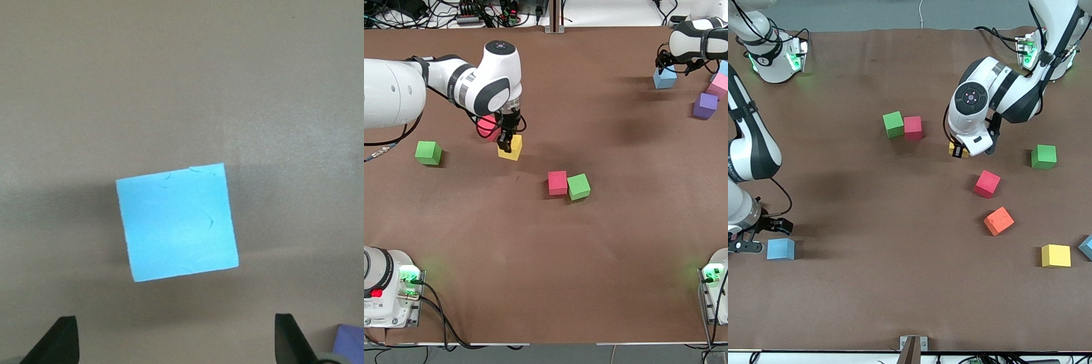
Determine if the end effector, advanced 1 cm along its pointing direction, would still be short of the light blue block at column 177, row 219. Answer yes or no. yes
